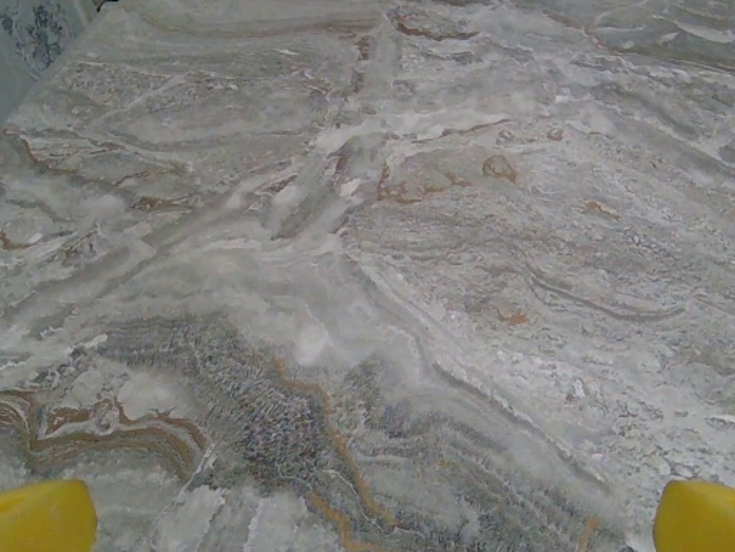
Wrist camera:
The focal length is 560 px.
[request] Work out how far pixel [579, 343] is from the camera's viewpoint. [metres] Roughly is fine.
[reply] roughly 0.18 m
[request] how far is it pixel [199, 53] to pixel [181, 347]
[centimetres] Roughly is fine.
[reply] roughly 19 cm
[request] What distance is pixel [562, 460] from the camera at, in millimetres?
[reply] roughly 152 mm
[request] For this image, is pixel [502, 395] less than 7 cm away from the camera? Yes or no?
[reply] no
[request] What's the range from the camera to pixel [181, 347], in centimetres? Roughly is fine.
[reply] roughly 18 cm
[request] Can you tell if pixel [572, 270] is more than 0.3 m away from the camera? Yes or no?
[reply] no
